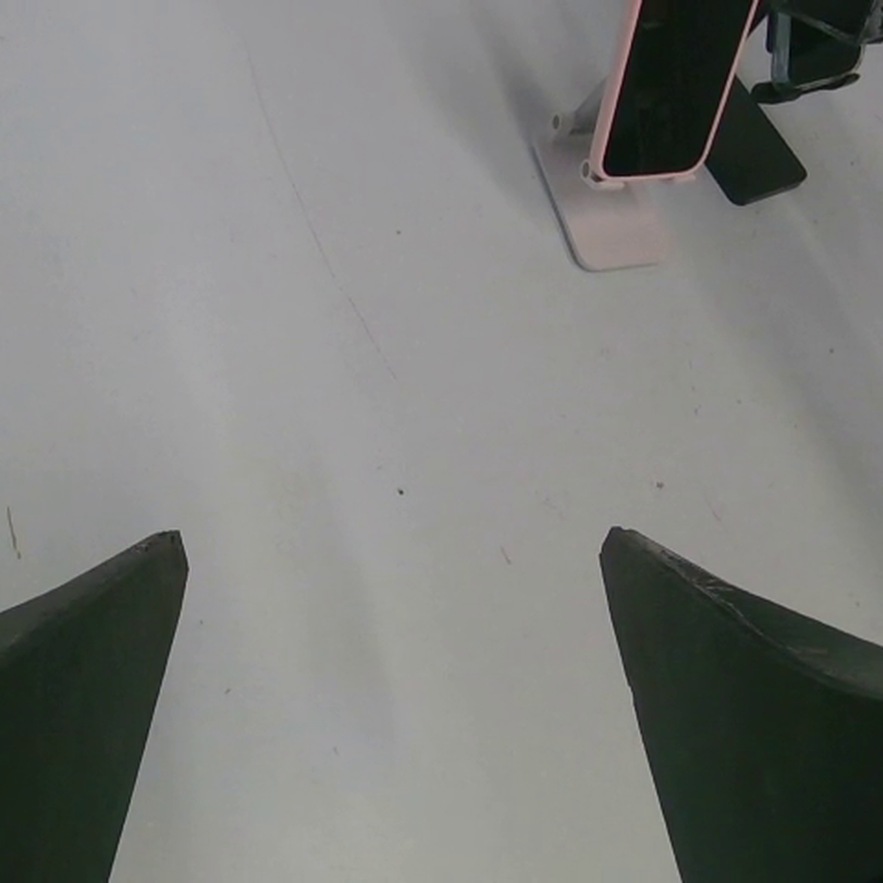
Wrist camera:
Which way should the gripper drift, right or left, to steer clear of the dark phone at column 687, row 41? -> Left
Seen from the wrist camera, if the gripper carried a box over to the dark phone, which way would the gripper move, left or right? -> Right
